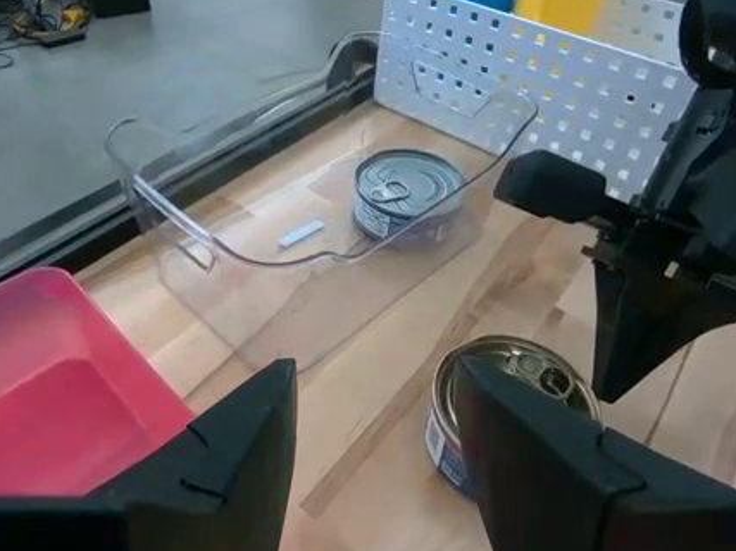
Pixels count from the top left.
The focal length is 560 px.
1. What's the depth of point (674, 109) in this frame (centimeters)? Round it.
I'd say 42 cm.
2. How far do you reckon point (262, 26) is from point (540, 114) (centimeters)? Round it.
approx 267 cm
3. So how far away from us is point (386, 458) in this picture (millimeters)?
306 mm, roughly.
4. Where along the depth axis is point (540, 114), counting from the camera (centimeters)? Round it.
Estimated at 48 cm.
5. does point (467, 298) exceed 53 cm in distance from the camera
Nope
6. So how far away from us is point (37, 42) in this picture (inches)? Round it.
97 in, roughly.
